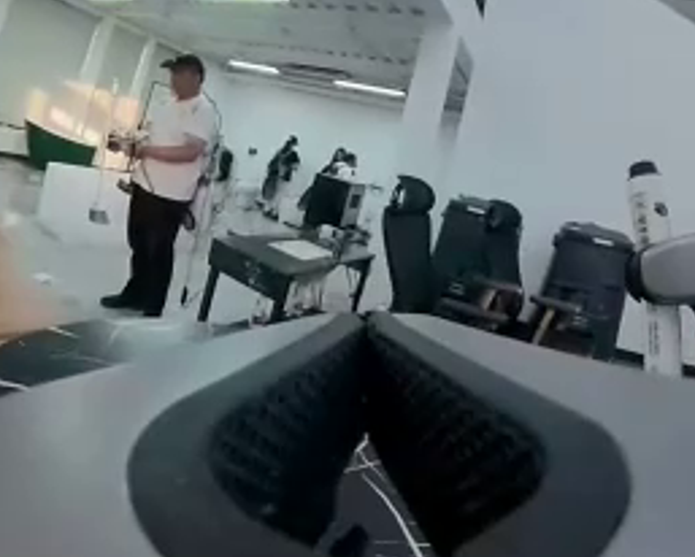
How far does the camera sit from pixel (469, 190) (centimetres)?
The z-distance from the camera to pixel (469, 190) is 377.8 centimetres.
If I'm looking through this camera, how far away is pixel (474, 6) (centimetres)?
Pixel (474, 6) has a depth from the camera of 298.5 centimetres.
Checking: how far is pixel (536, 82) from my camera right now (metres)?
The camera sees pixel (536, 82) at a depth of 3.368 metres.
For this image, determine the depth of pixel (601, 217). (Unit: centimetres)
Pixel (601, 217) has a depth from the camera of 344.6 centimetres.
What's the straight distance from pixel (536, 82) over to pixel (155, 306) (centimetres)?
distance from pixel (536, 82) to pixel (155, 306) is roughly 384.1 centimetres
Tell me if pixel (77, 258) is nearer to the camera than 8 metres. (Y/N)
Y
